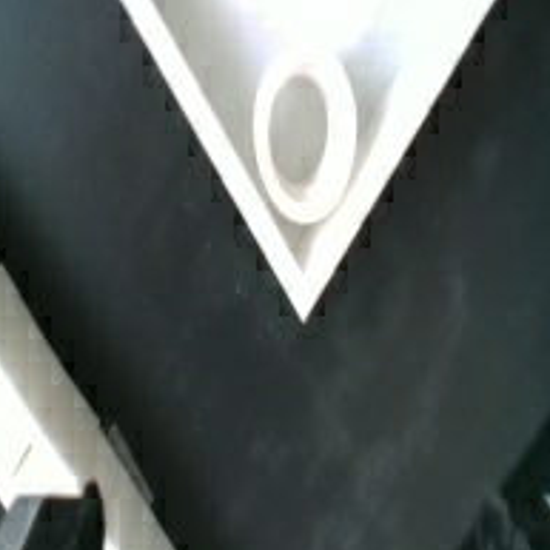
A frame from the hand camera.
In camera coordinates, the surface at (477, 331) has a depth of 19.0 centimeters.
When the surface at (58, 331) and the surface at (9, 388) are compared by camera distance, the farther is the surface at (58, 331).
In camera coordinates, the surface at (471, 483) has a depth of 19.8 centimeters.
